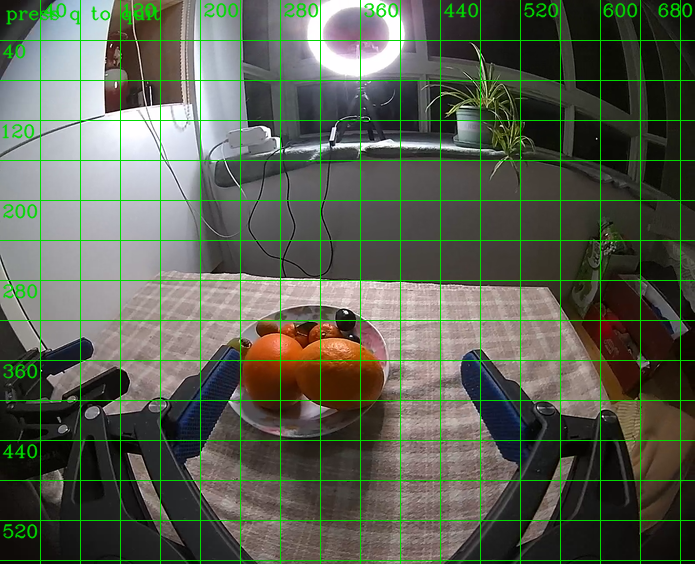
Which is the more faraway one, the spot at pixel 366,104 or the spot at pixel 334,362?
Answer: The spot at pixel 366,104.
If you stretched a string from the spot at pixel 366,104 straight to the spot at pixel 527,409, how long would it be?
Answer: Roughly 30.5 inches.
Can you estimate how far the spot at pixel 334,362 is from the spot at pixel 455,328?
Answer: Somewhere around 8.3 inches.
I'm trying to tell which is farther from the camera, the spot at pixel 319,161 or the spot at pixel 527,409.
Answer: The spot at pixel 319,161 is the farther one.
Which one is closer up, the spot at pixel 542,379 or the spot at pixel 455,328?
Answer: Looks like the spot at pixel 542,379.
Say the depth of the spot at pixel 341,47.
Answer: The camera is 21.5 inches from the spot at pixel 341,47.
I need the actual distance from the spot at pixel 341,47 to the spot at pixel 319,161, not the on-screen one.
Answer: About 14.5 inches apart.
